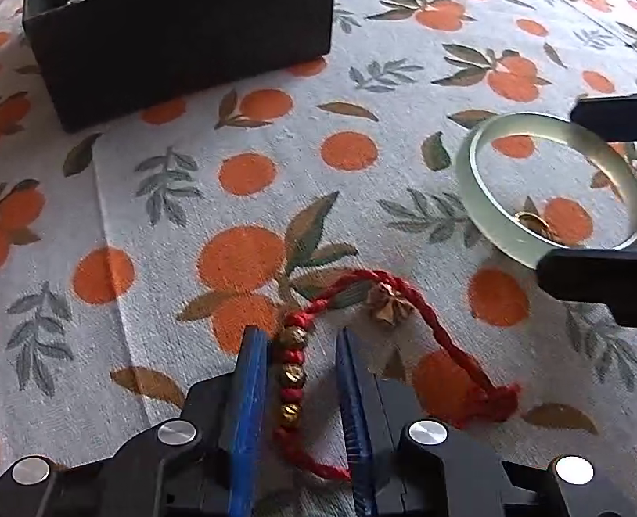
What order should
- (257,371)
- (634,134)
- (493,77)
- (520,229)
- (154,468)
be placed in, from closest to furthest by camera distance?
(154,468)
(257,371)
(520,229)
(634,134)
(493,77)

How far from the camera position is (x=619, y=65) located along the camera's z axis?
0.767 feet

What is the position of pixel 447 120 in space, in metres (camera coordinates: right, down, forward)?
(0.054, -0.057, 0.190)

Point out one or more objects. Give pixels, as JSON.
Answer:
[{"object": "bangle", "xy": [556, 178]}]

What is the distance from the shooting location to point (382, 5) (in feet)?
0.805

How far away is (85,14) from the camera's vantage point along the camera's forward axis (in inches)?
5.48

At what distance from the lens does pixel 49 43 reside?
141 millimetres

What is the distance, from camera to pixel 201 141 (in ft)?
0.580

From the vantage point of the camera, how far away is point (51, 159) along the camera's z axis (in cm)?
16.9

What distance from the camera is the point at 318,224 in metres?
0.157

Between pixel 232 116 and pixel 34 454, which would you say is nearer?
pixel 34 454

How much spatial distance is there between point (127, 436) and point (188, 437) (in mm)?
50

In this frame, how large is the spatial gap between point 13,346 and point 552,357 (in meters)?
0.165

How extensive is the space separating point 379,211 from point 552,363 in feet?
0.248

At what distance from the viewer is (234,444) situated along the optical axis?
0.077 metres

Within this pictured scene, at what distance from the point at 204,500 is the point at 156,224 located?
106 millimetres

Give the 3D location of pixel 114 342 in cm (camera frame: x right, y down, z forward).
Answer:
(-5.9, 2.5, 13.0)

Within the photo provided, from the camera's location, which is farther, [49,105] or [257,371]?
[49,105]
